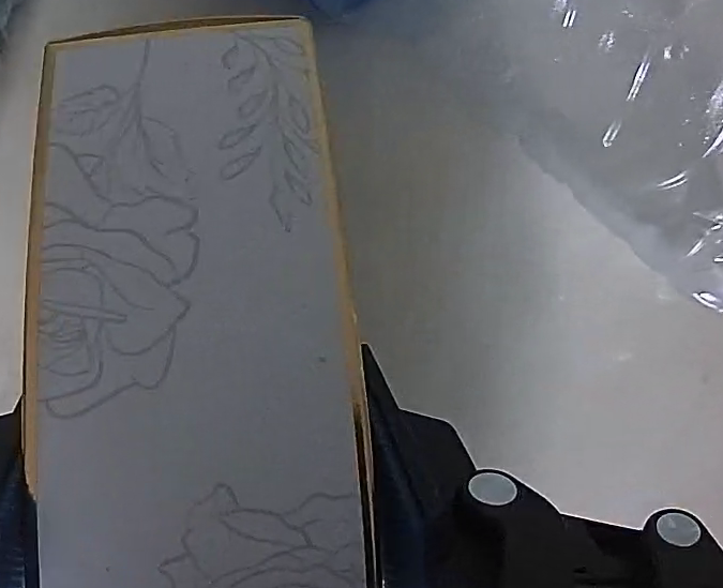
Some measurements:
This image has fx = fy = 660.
Which sits closer to the camera, the box located at (196, 361) or the spot at pixel (495, 58), in this frame? Return JSON.
=> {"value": "box located at (196, 361)"}
Which sits closer to the camera, the spot at pixel (179, 490) or the spot at pixel (609, 359), in this frame? Return JSON.
=> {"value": "spot at pixel (179, 490)"}
Which sits closer to the camera, the spot at pixel (546, 55) or the spot at pixel (409, 561), in this frame? Return JSON.
=> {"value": "spot at pixel (409, 561)"}
Which sits closer to the camera, the spot at pixel (237, 174) or the spot at pixel (491, 423), in this frame? Return JSON.
=> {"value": "spot at pixel (237, 174)"}
